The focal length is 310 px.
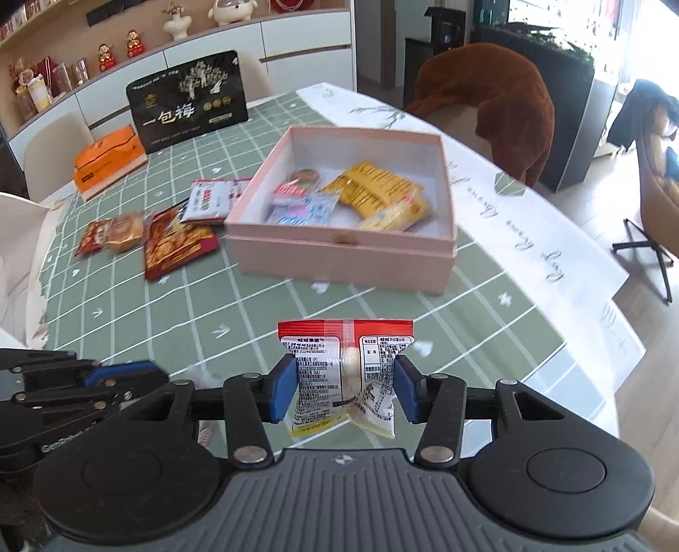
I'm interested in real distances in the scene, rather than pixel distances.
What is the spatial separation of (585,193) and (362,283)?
2.25 m

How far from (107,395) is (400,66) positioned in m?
3.36

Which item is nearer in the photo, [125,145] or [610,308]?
[610,308]

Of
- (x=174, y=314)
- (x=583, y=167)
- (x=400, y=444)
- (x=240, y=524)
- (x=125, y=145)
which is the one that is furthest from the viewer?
(x=583, y=167)

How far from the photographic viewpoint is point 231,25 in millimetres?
915

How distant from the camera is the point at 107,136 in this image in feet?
1.40

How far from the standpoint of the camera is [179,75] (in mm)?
445

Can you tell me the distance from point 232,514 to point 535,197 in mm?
431

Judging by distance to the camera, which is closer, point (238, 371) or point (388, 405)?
point (388, 405)

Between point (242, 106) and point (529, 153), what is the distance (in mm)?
758

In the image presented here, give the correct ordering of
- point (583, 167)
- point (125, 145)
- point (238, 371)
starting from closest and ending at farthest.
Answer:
1. point (238, 371)
2. point (125, 145)
3. point (583, 167)

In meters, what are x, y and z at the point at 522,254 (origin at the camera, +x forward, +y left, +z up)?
(0.307, -0.197, 0.036)

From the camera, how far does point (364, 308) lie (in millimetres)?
275

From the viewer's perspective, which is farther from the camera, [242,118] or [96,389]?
[242,118]

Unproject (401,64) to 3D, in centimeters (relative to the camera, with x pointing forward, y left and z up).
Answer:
(252.0, -57.4, 217.8)

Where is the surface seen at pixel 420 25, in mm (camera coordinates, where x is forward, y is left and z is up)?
(1988, -673, 2266)

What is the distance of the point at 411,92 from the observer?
78.79 inches

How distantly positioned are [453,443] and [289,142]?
0.39 meters

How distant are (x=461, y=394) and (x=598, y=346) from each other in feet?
0.88

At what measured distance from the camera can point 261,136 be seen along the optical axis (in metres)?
0.50

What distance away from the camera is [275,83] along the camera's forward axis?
1167mm

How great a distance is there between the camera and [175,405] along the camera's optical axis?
0.07m

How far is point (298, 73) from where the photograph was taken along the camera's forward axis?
117.6 cm
